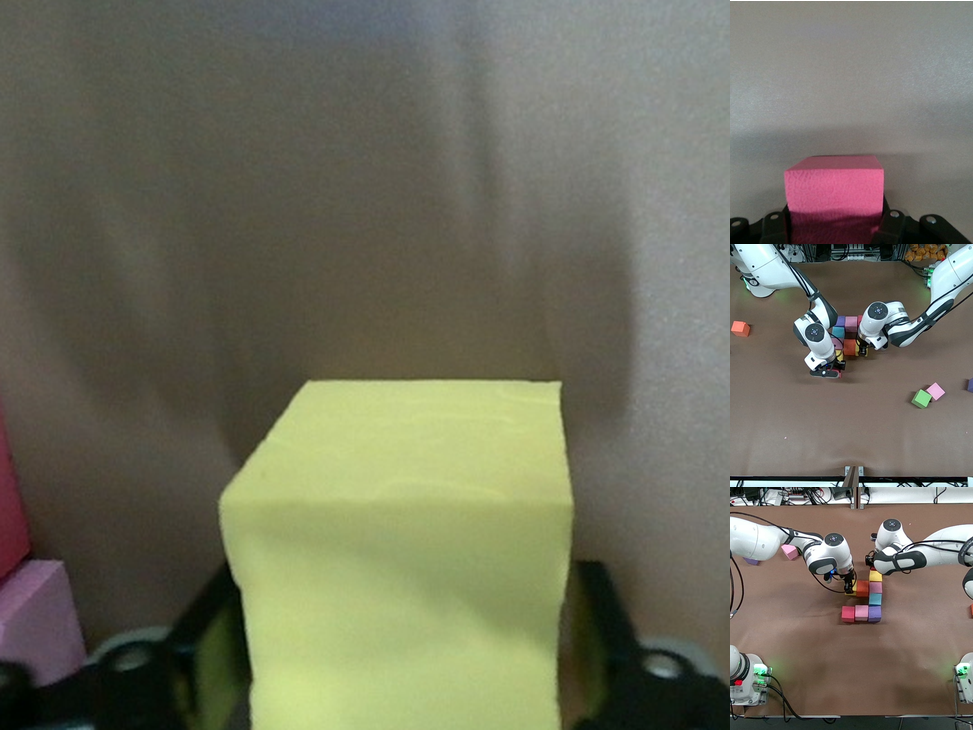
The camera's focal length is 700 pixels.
Query: How big a vertical shift, in the end effector's frame, aims the gripper at the yellow block seen at (406,566)?
A: 1.1 inches down
B: 1.1 inches up
Result: B
